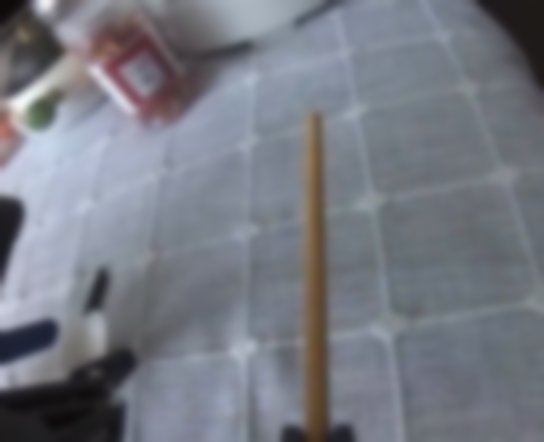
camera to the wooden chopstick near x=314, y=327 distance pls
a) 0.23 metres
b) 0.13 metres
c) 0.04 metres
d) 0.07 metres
b)
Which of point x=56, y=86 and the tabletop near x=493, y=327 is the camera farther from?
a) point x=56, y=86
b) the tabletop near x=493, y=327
a)
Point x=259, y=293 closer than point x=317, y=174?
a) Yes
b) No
b)
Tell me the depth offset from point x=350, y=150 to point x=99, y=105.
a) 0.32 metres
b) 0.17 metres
b)
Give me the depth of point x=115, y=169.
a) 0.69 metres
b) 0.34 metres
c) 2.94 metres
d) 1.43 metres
b)
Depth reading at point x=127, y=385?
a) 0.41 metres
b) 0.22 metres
b)
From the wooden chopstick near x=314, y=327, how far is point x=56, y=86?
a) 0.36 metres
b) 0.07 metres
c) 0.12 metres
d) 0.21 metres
a)
